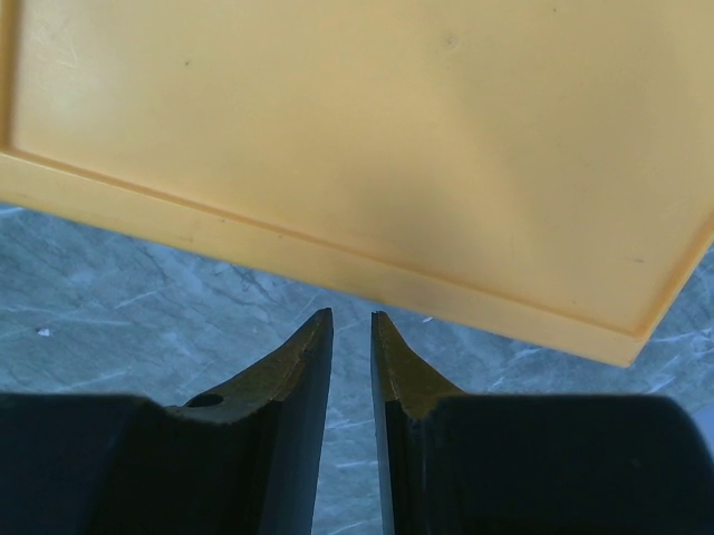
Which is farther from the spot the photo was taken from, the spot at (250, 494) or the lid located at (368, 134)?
the lid located at (368, 134)
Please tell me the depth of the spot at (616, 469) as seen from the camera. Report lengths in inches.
1.2 in
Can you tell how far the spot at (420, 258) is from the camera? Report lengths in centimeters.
14.4 cm
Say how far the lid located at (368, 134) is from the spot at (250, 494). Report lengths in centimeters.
9.8 cm
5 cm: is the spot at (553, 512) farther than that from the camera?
no
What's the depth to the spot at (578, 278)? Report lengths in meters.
0.155 m
